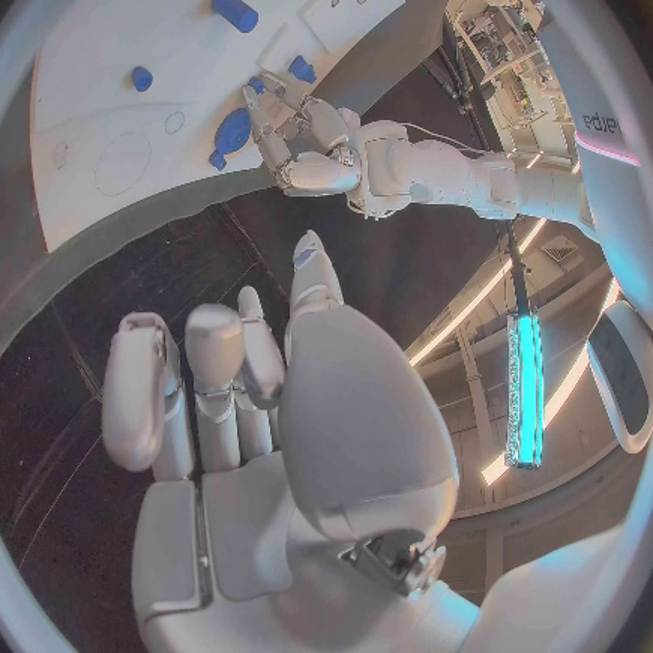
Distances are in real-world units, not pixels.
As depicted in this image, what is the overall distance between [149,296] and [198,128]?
0.547 meters

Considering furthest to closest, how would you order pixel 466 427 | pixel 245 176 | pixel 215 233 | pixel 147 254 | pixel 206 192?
pixel 466 427 → pixel 215 233 → pixel 147 254 → pixel 245 176 → pixel 206 192

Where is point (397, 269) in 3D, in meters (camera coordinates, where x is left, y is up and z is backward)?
(-0.349, 0.223, -0.963)

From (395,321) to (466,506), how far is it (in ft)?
6.174

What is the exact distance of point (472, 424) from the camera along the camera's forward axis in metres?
2.066

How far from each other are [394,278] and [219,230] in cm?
81.4

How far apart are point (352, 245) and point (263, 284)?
422 millimetres

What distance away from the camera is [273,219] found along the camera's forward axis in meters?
0.818

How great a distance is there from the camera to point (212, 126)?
7.28 inches

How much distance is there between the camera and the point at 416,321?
3.643 feet

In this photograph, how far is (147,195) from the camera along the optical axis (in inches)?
6.94

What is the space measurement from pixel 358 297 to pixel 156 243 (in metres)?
0.887

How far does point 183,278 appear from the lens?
60.1 centimetres

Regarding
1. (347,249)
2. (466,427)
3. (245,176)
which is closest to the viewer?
(245,176)

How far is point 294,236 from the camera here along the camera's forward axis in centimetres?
86.0

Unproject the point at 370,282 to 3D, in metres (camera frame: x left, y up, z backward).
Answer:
(-0.216, 0.172, -0.994)

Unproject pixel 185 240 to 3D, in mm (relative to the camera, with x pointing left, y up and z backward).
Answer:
(490, 245, -583)

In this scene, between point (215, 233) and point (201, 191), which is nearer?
point (201, 191)

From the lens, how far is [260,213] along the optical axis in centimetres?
79.7

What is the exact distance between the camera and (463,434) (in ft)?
6.846

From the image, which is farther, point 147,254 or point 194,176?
point 147,254

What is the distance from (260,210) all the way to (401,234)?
25.09 inches

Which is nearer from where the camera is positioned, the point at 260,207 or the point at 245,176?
the point at 245,176
